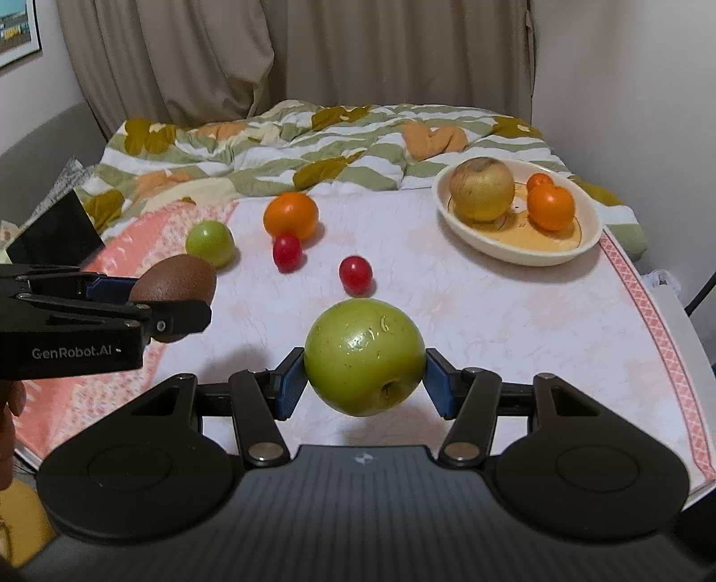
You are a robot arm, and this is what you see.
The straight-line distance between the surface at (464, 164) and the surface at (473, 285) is 13.6 centimetres.
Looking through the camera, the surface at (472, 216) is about 33.3 centimetres away.
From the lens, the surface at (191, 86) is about 116.3 centimetres away.
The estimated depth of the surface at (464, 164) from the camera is 33.5 centimetres.
